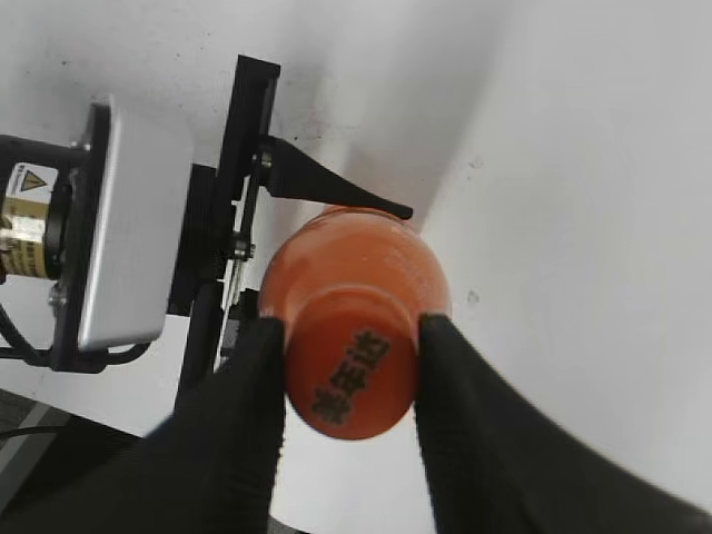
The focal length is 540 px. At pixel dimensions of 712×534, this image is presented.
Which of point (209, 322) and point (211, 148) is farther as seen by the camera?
point (211, 148)

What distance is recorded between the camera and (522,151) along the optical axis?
0.34m

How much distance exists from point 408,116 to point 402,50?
4.0cm

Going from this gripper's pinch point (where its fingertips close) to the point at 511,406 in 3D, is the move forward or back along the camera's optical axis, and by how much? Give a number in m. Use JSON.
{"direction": "back", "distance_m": 0.038}

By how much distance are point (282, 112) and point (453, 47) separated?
0.11 m

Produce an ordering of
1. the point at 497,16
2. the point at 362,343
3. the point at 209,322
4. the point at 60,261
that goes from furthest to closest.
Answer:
the point at 497,16 → the point at 209,322 → the point at 60,261 → the point at 362,343

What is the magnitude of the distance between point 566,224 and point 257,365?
29.5 centimetres

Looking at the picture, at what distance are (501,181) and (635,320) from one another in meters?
0.12

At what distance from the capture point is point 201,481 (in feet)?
0.21

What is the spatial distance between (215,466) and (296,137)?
11.69 inches

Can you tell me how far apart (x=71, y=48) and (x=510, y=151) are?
284mm

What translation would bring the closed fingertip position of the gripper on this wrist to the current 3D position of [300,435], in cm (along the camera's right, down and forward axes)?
(-3.7, 10.0, 24.4)

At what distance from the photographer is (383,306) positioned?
110 mm

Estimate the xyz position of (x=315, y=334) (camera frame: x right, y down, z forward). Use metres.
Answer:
(-0.009, 0.017, 0.109)

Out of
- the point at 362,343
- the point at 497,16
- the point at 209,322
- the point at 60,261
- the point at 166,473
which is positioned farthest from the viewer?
the point at 497,16

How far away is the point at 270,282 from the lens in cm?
15.2

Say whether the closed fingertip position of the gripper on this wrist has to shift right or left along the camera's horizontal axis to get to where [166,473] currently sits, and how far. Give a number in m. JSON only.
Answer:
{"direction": "left", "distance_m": 0.022}

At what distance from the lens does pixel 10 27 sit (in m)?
0.35

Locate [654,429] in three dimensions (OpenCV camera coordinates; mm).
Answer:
(191, 118, 355)

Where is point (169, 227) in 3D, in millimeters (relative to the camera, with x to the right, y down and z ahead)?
(-52, -5, 151)

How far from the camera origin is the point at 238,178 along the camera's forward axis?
0.22 meters

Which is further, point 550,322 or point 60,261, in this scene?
point 550,322

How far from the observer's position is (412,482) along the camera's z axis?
1.198ft

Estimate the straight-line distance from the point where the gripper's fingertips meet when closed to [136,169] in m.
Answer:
0.08

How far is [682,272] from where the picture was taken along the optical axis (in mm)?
346

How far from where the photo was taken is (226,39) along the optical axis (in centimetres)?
34.4

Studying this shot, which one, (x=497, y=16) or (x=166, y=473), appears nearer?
(x=166, y=473)
